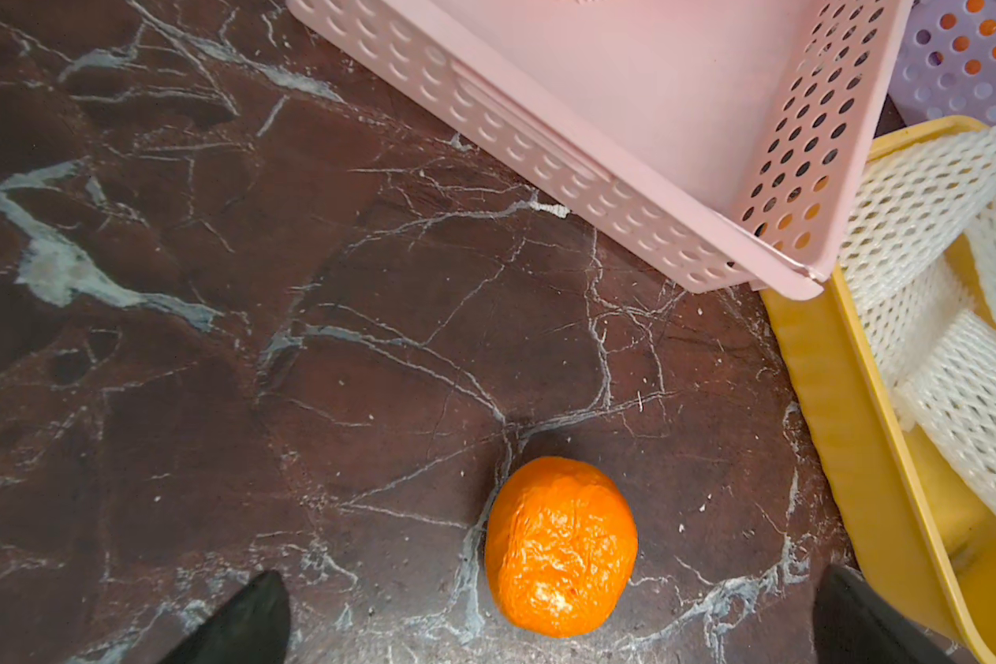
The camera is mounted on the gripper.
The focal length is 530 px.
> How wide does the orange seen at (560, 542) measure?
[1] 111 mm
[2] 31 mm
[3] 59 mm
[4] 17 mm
3
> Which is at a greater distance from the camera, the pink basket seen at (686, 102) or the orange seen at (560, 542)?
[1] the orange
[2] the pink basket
2
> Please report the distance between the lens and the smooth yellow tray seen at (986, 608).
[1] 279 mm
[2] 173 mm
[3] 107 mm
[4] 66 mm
1
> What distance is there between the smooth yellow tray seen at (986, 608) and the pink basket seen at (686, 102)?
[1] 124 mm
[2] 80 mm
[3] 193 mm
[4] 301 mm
4
